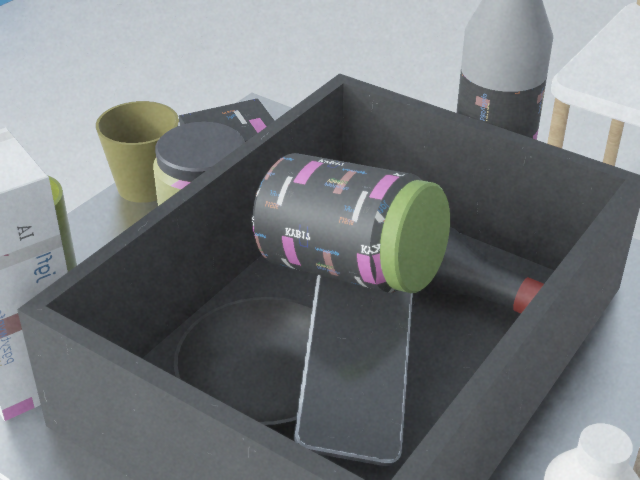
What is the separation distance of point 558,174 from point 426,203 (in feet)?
0.583

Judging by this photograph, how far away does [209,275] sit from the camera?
860mm

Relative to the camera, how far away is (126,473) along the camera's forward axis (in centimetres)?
72.8

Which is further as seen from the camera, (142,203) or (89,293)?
(142,203)

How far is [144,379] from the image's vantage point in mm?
641

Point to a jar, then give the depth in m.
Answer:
[352, 222], 0.718 m

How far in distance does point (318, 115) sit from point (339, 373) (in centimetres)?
27.4

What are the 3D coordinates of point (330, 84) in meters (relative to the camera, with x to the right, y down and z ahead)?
(0.010, -0.144, 0.934)

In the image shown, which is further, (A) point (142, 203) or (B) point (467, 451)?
(A) point (142, 203)

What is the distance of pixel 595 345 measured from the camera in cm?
83.7

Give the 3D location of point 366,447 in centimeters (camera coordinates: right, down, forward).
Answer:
(3.3, 14.7, 71.4)

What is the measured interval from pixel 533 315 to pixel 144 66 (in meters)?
2.193

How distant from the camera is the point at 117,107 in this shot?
0.988 m

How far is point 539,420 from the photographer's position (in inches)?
30.42

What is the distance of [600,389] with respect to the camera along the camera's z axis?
79.8 centimetres

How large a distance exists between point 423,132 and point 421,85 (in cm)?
177.6

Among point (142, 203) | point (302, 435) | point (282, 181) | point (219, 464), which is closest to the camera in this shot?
point (219, 464)

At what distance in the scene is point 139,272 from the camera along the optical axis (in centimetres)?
77.3

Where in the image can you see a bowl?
(249, 357)
